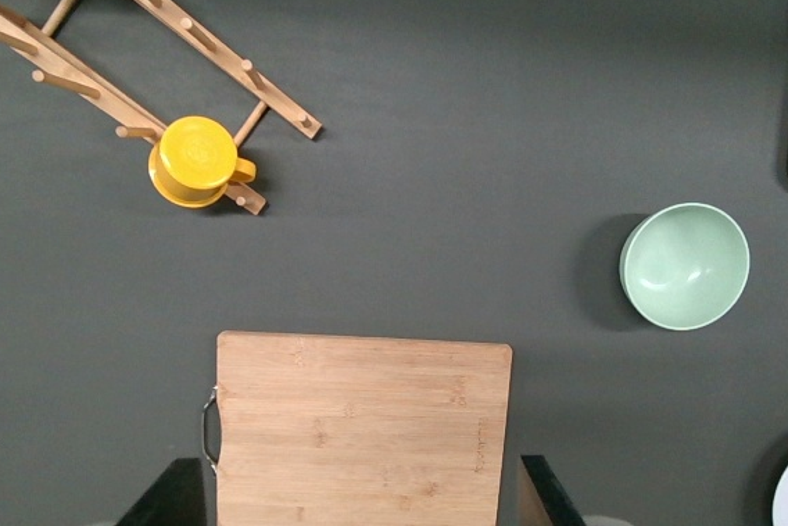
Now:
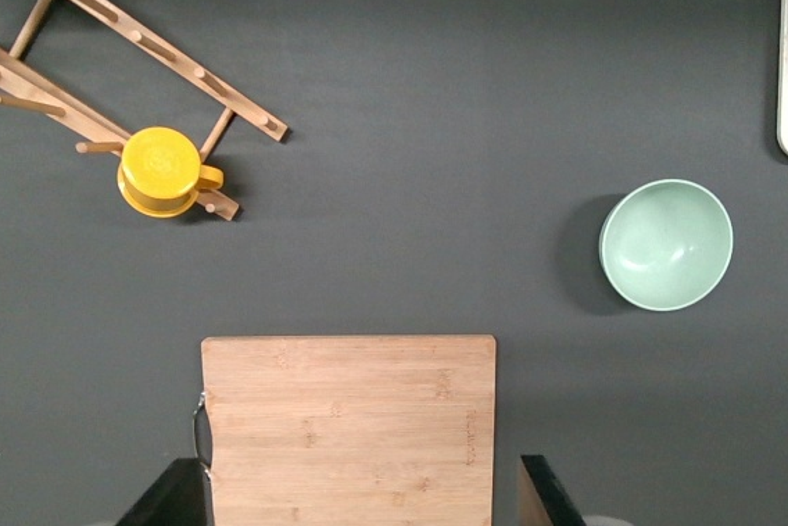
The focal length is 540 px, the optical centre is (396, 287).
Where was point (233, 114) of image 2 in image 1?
[267, 108]
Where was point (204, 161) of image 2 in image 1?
[239, 154]
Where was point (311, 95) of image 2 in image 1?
[346, 95]
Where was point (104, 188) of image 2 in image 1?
[131, 173]
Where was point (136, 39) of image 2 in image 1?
[185, 27]
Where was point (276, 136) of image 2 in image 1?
[310, 134]
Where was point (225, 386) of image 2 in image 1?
[239, 381]
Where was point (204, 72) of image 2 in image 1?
[250, 66]
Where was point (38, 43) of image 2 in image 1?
[71, 22]
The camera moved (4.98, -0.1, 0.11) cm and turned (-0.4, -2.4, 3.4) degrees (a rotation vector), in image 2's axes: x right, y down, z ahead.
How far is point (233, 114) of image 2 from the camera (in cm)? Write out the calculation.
In image 1: (267, 108)
Lens distortion: small
Without the rotation = (267, 108) rotated by (0.4, 2.4, -3.4) degrees = (280, 113)
Parallax in x = 280 − 233 = 47 px
Pixels from centre = 280 − 396 = -116 px
Depth = (focal length × move right − pixels from centre × move ahead) ÷ parallax = (540 × 4.98 − (-116) × 0.11) ÷ 47 = (2689.2 − (-12.76)) ÷ 47 = 2701.96 ÷ 47 = 57.5 cm
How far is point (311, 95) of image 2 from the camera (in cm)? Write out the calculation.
In image 1: (346, 95)
Lens distortion: small
Without the rotation = (346, 95) rotated by (0.4, 2.4, -3.4) degrees = (357, 94)
Parallax in x = 357 − 311 = 46 px
Pixels from centre = 357 − 396 = -39 px
Depth = (focal length × move right − pixels from centre × move ahead) ÷ parallax = (540 × 4.98 − (-39) × 0.11) ÷ 46 = (2689.2 − (-4.29)) ÷ 46 = 2693.49 ÷ 46 = 58.6 cm
